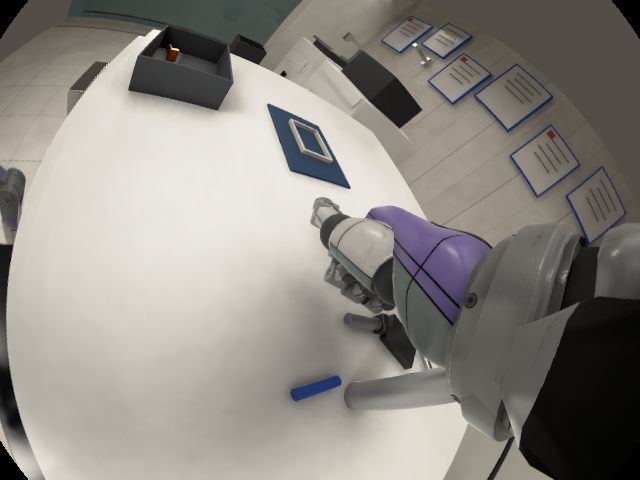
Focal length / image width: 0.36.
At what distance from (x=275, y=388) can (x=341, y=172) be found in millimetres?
315

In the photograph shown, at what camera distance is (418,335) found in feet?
0.208

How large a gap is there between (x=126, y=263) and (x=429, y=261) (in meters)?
0.158

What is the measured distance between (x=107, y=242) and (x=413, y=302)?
0.546ft

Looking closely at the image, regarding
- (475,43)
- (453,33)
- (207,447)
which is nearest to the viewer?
(207,447)

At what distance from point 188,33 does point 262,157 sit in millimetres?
276

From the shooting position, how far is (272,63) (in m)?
2.762

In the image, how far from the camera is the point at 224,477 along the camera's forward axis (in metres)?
0.071

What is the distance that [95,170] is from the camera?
0.342ft

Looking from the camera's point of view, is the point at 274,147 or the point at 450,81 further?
the point at 450,81

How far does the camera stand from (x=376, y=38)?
2636 millimetres

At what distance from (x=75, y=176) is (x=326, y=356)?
0.798ft

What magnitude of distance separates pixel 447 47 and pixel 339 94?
2350mm

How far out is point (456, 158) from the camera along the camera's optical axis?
2025mm

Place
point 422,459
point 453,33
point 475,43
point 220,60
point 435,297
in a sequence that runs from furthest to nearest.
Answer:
1. point 453,33
2. point 475,43
3. point 220,60
4. point 422,459
5. point 435,297

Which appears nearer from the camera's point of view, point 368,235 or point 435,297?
point 435,297

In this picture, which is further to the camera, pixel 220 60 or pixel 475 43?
pixel 475 43

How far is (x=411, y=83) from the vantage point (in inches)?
91.55

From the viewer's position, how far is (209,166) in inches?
7.32

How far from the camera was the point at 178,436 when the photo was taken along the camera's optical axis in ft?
0.241

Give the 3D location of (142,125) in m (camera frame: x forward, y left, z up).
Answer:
(0.149, 0.167, 0.108)

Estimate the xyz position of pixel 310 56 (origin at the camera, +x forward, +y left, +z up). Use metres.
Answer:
(1.670, 0.090, 1.742)

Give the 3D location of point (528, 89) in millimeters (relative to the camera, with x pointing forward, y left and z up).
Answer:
(1276, -2191, 1581)
